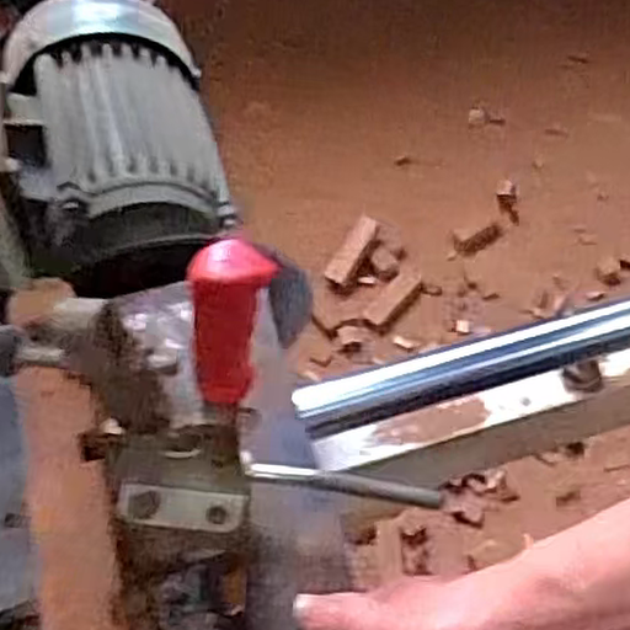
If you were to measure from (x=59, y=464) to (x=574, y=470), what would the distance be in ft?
3.493

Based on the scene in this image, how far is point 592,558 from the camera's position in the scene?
1.410 ft

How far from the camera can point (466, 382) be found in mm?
636

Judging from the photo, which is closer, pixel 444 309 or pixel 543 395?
pixel 543 395

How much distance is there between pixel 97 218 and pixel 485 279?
3.365ft

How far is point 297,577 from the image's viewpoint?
0.482 meters

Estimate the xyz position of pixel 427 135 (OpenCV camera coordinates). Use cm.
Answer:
(24.5, -39.0, 185.8)

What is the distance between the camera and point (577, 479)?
1381 millimetres

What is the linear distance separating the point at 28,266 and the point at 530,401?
406 millimetres

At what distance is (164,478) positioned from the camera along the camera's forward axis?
0.513 meters

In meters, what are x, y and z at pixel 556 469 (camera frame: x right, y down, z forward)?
(0.381, 0.240, 1.377)

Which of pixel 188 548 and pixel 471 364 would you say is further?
pixel 471 364

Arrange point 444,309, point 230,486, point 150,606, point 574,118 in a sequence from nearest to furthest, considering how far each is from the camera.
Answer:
1. point 150,606
2. point 230,486
3. point 444,309
4. point 574,118

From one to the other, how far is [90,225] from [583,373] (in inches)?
15.98

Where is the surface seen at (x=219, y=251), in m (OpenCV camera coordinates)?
(-0.033, -0.023, 0.304)

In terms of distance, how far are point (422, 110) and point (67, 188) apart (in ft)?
4.411

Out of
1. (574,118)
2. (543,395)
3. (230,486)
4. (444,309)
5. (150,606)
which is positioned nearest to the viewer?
(150,606)

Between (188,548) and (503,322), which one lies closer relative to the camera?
(188,548)

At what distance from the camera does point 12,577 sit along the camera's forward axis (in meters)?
0.492

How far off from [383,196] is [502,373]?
1.095 m

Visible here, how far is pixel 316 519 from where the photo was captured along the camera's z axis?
0.508m

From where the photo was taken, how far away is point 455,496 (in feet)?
4.388

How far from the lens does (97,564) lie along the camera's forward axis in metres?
0.450
